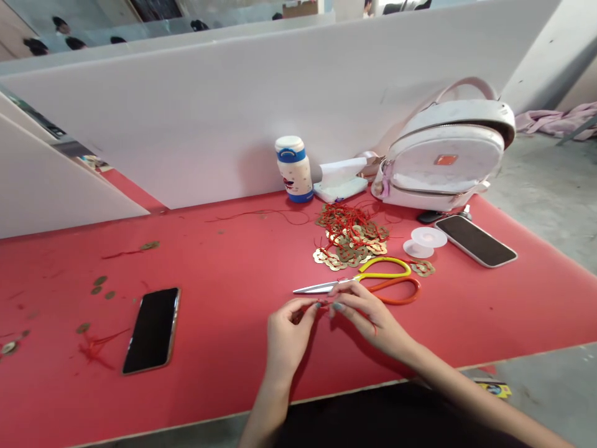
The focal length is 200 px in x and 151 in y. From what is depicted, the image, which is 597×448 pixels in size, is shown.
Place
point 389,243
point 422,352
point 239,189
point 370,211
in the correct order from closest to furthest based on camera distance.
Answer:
point 422,352, point 389,243, point 370,211, point 239,189

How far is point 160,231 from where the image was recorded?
1.869ft

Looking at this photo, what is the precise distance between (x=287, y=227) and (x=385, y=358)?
14.81 inches

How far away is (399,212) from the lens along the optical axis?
48.7 centimetres

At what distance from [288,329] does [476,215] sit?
533mm

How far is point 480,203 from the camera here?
0.484m

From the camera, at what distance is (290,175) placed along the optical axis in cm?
46.4

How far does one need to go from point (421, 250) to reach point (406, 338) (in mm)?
237

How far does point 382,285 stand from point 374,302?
0.105 m

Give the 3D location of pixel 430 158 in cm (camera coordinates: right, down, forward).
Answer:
(24.5, -16.2, 35.5)

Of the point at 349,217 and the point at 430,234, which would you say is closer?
the point at 430,234

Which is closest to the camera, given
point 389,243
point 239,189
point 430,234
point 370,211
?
point 430,234

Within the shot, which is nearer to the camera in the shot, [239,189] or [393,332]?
[393,332]

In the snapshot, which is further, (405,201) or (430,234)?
(405,201)

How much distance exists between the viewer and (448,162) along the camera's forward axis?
0.353 metres

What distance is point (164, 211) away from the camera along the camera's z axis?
62.8 cm

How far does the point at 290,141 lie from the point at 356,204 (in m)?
0.266

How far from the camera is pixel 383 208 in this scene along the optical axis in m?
0.495

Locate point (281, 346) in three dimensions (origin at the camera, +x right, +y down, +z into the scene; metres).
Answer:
(-0.022, 0.215, 0.262)

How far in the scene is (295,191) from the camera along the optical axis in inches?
20.16

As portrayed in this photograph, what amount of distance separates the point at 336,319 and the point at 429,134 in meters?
0.460

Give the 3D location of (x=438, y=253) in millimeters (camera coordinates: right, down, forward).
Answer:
(296, 83, 406)

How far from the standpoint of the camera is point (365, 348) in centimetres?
31.1
